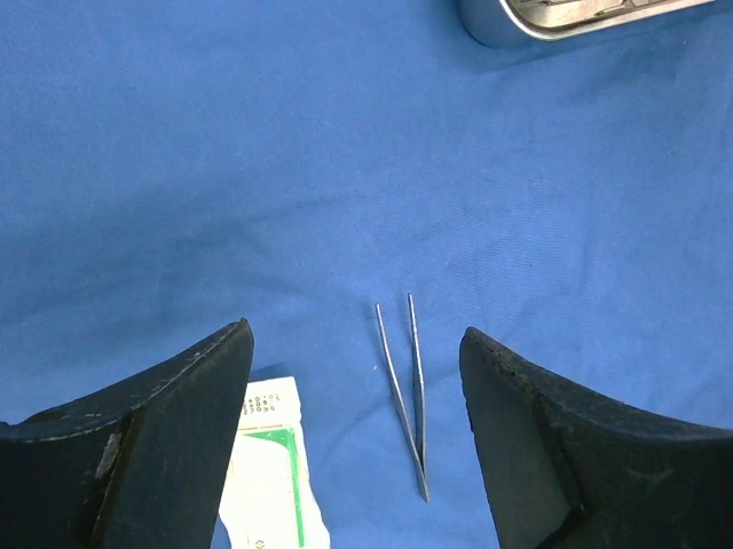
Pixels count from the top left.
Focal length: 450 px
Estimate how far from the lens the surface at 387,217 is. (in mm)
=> 239mm
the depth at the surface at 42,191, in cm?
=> 19.1cm
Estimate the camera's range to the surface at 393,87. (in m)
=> 0.227m
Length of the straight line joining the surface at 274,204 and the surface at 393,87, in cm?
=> 8.4cm
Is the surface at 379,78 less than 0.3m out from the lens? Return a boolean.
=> true
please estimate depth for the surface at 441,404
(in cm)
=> 27.3cm
